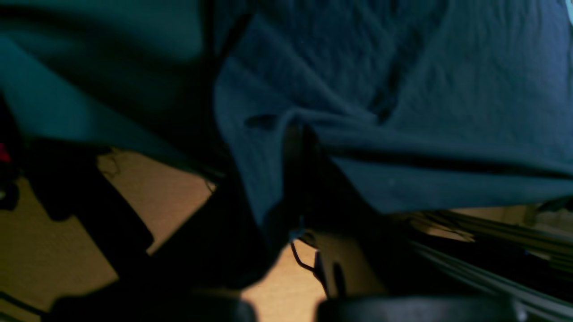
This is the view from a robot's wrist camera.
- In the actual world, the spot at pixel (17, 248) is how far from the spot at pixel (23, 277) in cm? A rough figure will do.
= 8
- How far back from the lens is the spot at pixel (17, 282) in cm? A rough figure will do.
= 64
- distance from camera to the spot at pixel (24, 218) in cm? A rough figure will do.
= 64
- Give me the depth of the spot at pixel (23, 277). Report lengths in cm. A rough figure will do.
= 65
